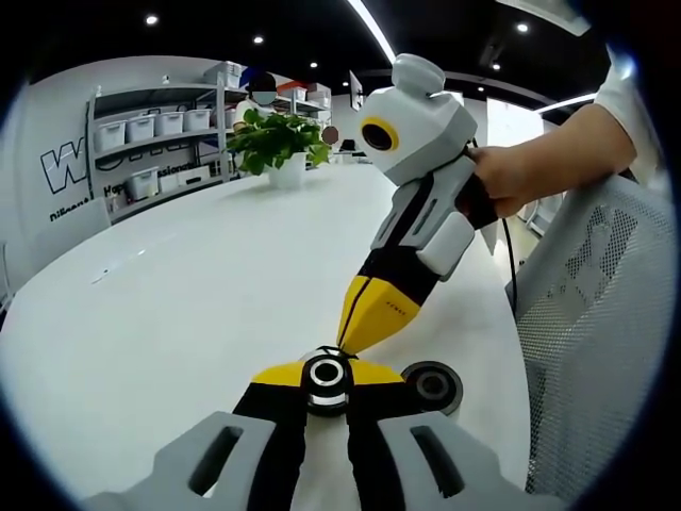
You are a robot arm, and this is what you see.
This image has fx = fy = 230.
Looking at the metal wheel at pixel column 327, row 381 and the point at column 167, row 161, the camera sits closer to the metal wheel at pixel column 327, row 381.
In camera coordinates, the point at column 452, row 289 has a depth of 22cm.
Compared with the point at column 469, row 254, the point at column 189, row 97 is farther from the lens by 136cm.
